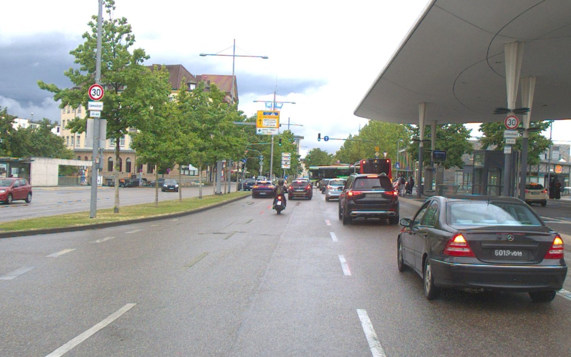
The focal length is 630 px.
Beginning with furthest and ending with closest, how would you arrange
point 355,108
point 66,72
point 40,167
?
point 40,167 → point 355,108 → point 66,72

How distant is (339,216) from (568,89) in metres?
20.2

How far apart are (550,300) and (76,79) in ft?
70.9

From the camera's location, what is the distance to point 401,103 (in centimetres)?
4988

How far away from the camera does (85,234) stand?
59.3 ft

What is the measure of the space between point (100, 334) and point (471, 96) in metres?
41.1

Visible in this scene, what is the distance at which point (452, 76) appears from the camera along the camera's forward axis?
36.3 metres

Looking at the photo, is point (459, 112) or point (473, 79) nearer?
point (473, 79)

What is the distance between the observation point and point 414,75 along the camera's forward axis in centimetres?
3815

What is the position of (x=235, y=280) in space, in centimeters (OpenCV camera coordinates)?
(-84, 161, 1046)

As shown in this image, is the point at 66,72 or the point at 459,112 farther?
the point at 459,112

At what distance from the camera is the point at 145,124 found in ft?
82.6

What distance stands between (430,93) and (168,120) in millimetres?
19768

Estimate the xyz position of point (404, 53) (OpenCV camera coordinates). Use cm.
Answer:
(619, -622, 3308)

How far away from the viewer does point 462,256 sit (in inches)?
302

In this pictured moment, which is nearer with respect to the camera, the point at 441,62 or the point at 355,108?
the point at 441,62

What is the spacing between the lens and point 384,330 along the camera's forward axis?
6.95 m

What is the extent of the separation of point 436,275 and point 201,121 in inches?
1467

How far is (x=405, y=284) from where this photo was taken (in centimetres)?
1008

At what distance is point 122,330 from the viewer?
6.76 m

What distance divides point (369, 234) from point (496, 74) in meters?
20.0

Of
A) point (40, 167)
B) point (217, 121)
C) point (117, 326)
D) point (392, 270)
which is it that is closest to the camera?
point (117, 326)

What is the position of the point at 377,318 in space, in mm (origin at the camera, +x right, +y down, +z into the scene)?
(1084, 1573, 7439)
